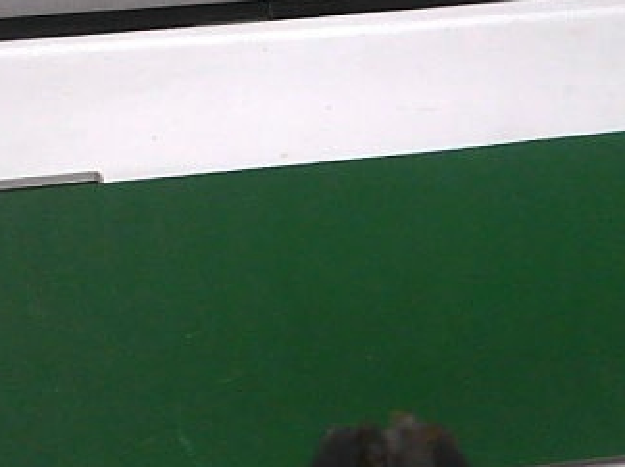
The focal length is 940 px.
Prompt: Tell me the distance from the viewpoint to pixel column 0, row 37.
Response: 0.569 metres

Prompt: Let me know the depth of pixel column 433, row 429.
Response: 0.107 metres

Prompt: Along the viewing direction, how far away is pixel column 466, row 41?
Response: 0.548 metres

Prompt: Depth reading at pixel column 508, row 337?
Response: 0.326 metres

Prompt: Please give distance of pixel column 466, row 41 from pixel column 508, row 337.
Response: 0.268 metres

